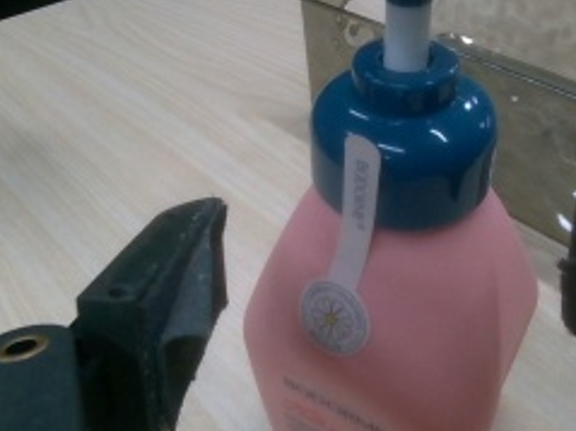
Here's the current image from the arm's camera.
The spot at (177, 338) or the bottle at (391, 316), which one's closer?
spot at (177, 338)
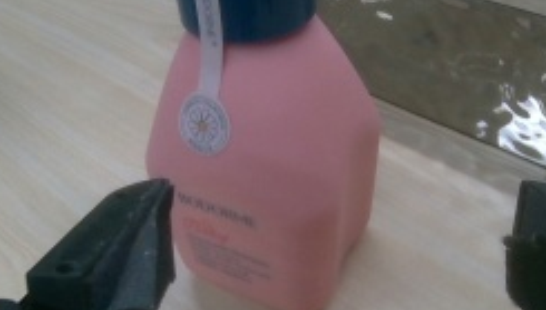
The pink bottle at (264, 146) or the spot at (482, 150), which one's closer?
pink bottle at (264, 146)
